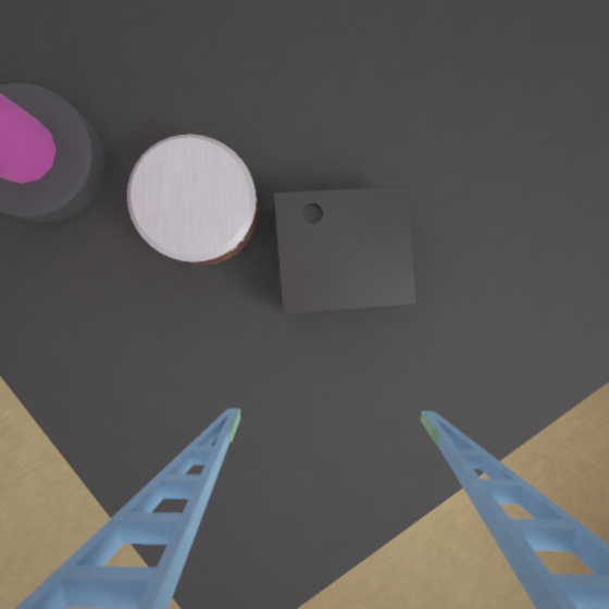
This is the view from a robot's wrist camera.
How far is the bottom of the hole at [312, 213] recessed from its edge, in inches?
0.2
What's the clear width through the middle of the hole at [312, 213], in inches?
0.5
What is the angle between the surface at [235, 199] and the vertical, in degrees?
90
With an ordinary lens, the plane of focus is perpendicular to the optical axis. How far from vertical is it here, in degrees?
85
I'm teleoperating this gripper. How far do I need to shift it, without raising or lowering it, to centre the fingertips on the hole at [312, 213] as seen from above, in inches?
4.0
